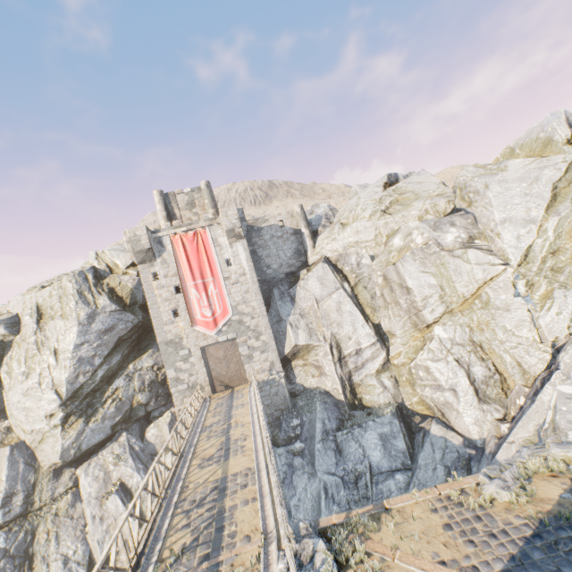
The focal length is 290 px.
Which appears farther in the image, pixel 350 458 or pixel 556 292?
pixel 350 458

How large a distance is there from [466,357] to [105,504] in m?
25.3

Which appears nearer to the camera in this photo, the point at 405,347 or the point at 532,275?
the point at 532,275

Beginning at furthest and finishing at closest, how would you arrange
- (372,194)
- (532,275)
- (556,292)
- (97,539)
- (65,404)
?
(372,194), (65,404), (97,539), (532,275), (556,292)

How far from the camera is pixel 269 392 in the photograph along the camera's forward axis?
24.0m

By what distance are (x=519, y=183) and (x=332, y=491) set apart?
2228 cm

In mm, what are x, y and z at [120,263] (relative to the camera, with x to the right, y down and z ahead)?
(-15344, -2109, 26469)

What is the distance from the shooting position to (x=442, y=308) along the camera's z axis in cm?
1866

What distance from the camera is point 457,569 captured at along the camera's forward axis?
18.4ft

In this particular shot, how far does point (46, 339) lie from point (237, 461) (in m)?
20.4

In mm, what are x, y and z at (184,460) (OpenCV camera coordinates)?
(-4647, 8004, 13102)

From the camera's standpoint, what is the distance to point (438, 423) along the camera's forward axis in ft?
58.6

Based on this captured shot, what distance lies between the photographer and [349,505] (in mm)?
17328

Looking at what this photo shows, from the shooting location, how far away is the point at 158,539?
8.59m

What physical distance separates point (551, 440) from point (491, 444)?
7962mm

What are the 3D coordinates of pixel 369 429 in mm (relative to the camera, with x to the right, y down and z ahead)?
(5684, 9757, 19453)

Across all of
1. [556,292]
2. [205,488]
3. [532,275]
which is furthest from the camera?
[532,275]

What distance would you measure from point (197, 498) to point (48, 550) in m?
17.4

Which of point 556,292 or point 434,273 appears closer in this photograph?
point 556,292

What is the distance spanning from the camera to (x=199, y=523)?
28.8ft

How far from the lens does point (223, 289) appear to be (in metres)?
24.1

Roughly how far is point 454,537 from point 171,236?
23884mm

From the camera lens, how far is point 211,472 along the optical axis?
37.8 ft
